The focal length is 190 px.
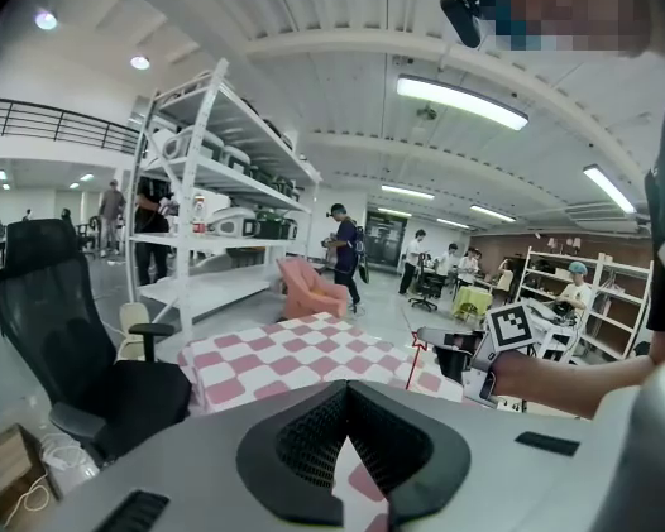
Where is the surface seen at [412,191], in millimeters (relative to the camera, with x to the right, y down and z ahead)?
(1763, -1700, 3968)

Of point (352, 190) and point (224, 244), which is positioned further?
point (352, 190)

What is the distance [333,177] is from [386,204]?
5.442ft

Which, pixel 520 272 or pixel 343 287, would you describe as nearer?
pixel 343 287

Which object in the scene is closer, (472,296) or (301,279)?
(301,279)

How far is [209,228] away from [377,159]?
349.5cm

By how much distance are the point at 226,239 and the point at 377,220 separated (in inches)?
184.34

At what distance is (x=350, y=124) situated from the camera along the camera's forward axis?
2663 millimetres

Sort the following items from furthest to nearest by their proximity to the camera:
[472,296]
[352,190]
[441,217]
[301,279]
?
[352,190], [441,217], [472,296], [301,279]

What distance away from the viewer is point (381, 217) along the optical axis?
527.8 centimetres

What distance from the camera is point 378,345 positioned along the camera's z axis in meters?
0.67

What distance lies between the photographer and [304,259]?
2.22 m

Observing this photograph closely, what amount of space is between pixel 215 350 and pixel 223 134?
1.67 m

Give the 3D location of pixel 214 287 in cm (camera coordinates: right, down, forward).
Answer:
(-93.3, 15.3, 138.3)

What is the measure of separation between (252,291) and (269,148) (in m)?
1.28

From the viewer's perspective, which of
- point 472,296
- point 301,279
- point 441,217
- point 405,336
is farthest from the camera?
point 441,217

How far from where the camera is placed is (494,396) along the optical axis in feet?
0.65

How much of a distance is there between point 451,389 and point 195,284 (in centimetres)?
172.6

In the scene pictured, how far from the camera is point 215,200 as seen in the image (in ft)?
14.04

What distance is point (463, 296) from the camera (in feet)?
9.82

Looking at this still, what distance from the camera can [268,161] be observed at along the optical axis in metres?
1.94

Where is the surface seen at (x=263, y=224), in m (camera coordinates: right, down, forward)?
(-0.628, -0.387, 1.706)

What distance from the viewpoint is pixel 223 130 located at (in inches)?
49.16
